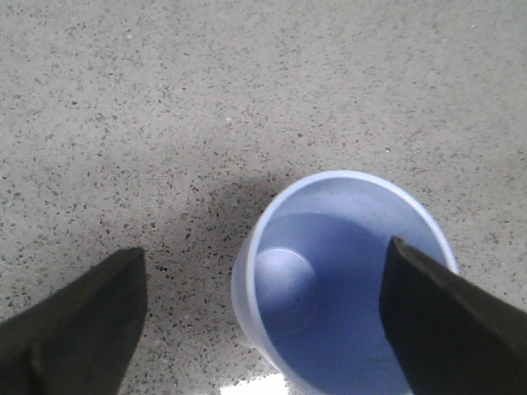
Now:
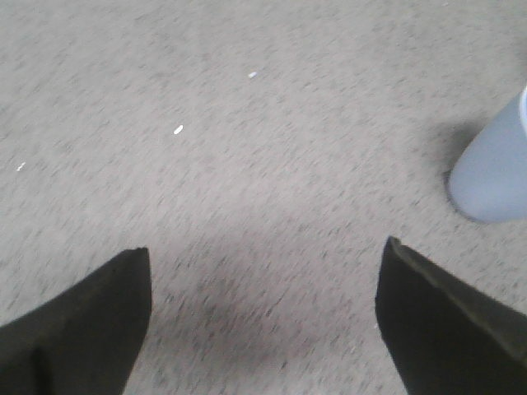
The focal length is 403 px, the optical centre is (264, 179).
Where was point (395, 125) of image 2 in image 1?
hidden
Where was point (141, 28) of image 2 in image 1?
[71, 44]
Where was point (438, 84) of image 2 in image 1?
[457, 139]
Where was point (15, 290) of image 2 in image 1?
out of view
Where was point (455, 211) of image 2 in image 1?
hidden
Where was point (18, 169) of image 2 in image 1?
out of view
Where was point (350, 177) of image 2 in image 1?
hidden
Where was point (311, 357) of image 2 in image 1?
out of view
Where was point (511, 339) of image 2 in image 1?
on the gripper
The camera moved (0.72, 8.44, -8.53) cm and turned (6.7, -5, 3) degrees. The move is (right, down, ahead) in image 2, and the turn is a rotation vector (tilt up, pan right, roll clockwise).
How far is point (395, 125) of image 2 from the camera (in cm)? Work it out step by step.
Same point in image 1: hidden, so can't triangulate
Depth ≈ 34.8 cm
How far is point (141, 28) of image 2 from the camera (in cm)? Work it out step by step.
Same point in image 1: (71, 44)
Lens distortion: small
Without the rotation = (71, 44) rotated by (-6.7, 5, -3) degrees = (112, 107)
Parallax in y = 107 − 28 = 79 px
Pixels from centre = 107 − 179 = -72 px
Depth = (focal length × move down − pixels from centre × move ahead) / parallax = (403 × 8.44 − (-72) × (-8.53)) / 79 = (3401.32 − 614.16) / 79 = 2787.16 / 79 = 35.3 cm
